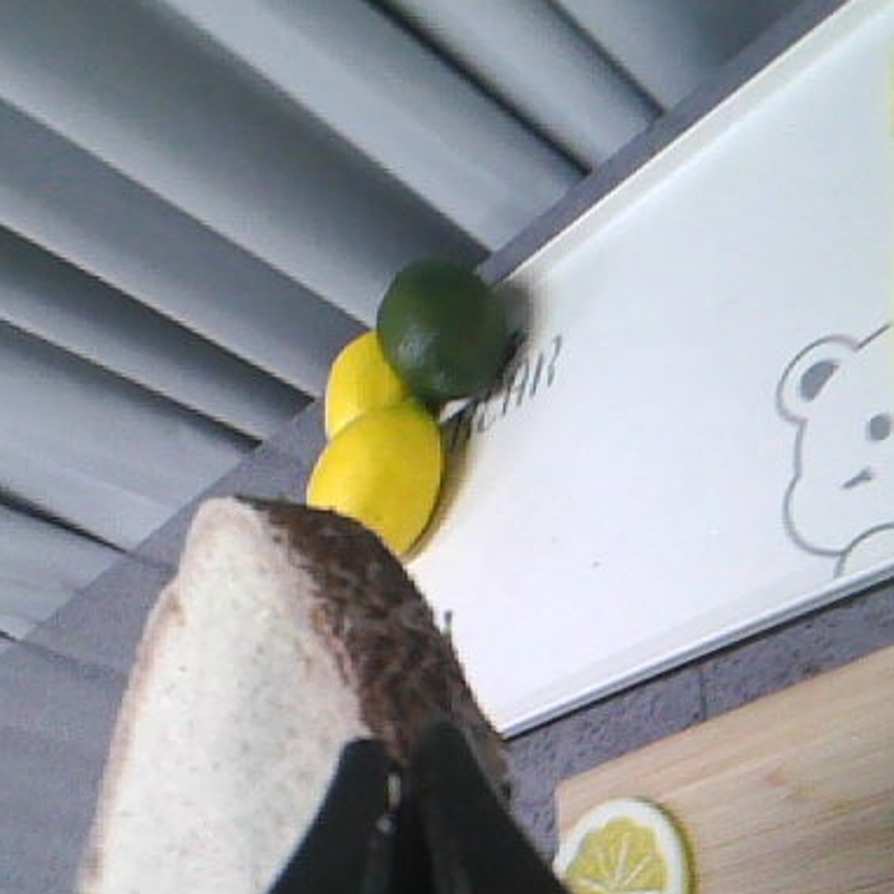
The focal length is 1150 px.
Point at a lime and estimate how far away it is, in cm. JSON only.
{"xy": [441, 324], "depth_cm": 56.2}
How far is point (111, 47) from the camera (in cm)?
61.2
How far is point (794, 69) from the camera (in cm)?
50.2
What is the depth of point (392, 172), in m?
0.652
